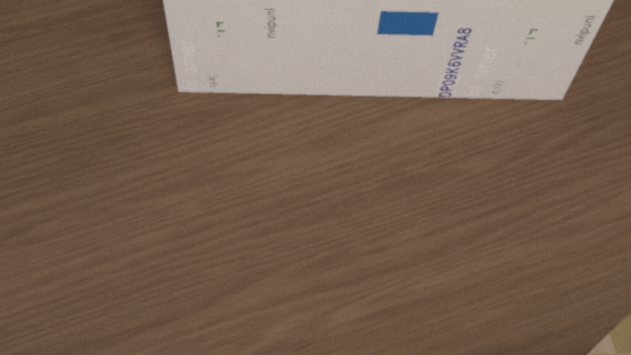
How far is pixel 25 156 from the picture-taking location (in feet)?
1.185

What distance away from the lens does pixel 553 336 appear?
1.596 feet

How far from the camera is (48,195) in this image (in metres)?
0.353

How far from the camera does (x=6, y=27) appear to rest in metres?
0.390

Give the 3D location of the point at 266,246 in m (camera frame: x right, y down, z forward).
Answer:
(-0.019, 0.026, 0.347)

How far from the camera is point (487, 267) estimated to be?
1.138 feet

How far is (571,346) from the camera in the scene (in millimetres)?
533

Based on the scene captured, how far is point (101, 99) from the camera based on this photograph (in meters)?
0.375

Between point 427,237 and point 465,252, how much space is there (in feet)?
0.052

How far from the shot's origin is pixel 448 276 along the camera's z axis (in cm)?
34.5

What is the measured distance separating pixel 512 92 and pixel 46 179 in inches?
7.63

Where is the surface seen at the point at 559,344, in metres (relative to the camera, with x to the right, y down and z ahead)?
(0.138, 0.094, 0.513)

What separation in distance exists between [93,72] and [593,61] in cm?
21.6

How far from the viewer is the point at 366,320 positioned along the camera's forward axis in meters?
0.335

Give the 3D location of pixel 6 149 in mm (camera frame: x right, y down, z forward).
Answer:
(-125, -11, 362)
